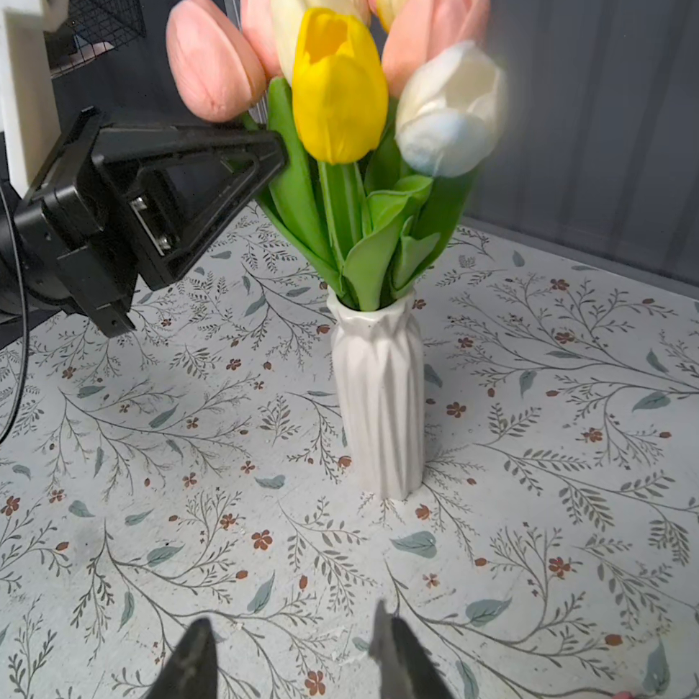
Question: relative position of the pink tulip at <216, 67> wrt fingertips in gripper coords
Measure in inches. Count right and up and forward as positive.
Answer: (-1.4, 4.0, 5.8)

Question: For the white vase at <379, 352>, what's the left/right correction for the gripper (inches)? Positive means right.
Answer: 1.7

Question: how far is the white vase in front of gripper along the direction its pointing
Measure in inches.
Answer: 7.9

